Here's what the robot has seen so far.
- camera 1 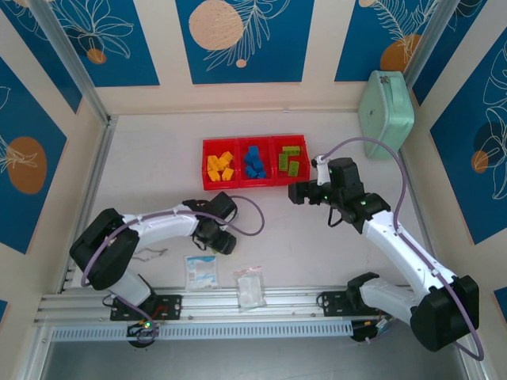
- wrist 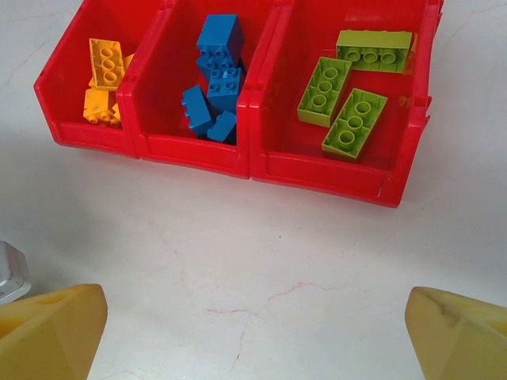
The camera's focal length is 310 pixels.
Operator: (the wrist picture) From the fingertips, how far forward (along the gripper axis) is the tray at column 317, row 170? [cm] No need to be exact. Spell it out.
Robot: sixteen centimetres
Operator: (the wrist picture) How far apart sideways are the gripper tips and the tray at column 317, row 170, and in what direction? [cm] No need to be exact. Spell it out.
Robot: five centimetres right
